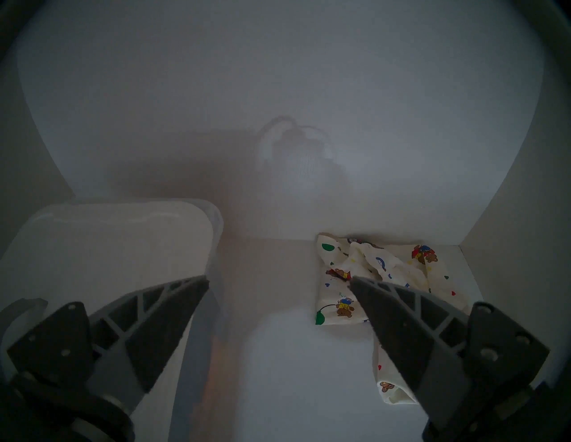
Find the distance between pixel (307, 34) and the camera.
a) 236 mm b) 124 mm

a)

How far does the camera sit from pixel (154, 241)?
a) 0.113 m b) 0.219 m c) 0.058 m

b)

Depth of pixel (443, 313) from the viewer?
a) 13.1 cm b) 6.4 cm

b)

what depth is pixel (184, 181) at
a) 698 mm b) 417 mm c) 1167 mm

b)

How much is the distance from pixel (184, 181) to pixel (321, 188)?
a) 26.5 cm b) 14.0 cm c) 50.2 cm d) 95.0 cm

a)

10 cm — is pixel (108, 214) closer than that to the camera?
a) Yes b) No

b)

